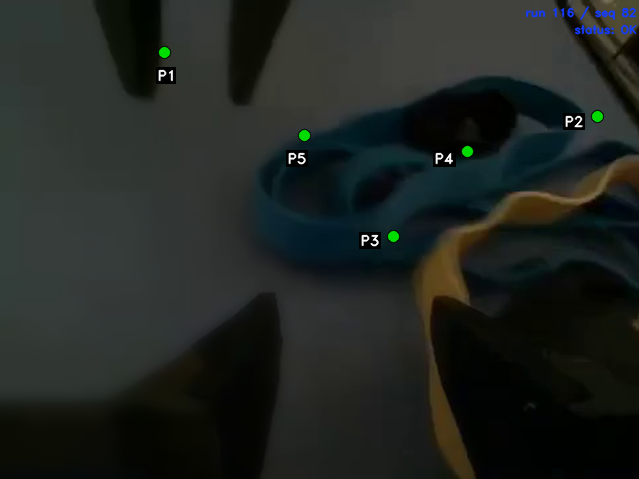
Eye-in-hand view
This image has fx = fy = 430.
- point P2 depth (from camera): 23 cm
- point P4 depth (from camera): 16 cm
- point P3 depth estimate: 15 cm
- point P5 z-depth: 17 cm
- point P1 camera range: 17 cm
